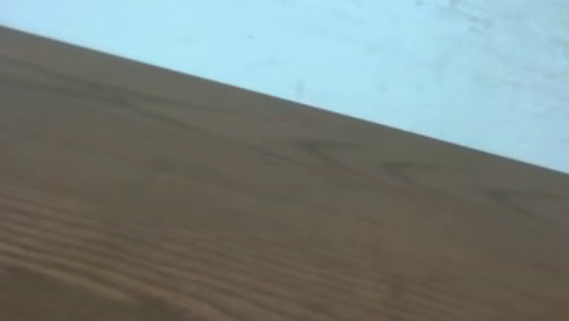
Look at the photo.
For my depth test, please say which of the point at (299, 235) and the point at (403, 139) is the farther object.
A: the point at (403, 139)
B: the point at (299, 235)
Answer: A
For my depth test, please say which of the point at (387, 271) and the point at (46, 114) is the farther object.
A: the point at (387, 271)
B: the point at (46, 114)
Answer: B
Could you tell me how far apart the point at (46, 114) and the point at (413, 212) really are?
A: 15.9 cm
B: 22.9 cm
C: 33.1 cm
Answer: C
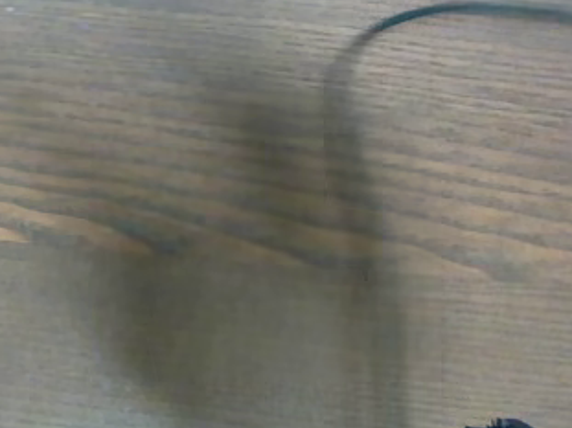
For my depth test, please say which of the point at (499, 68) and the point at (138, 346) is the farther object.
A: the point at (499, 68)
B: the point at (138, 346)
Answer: A
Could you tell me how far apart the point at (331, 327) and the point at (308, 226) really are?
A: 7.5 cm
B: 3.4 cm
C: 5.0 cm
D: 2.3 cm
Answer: C
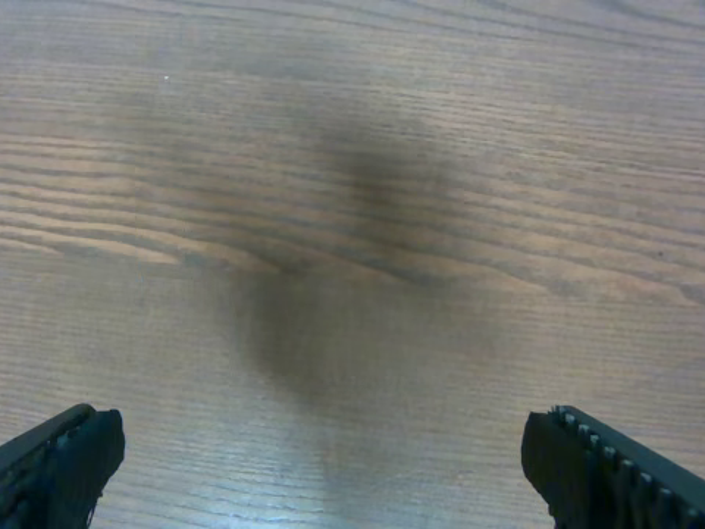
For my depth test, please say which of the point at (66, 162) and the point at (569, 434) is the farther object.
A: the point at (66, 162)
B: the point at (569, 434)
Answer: A
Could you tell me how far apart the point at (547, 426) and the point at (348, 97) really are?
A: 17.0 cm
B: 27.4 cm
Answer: B
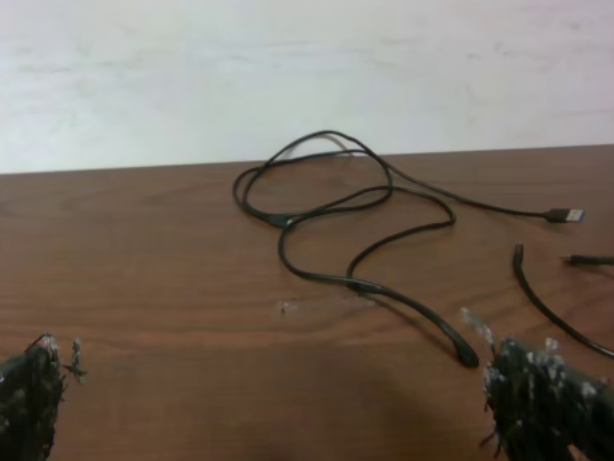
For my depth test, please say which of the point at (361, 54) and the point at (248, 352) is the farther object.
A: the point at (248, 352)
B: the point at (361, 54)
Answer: B
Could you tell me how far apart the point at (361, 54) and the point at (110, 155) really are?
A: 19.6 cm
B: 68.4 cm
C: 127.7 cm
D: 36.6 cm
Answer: D
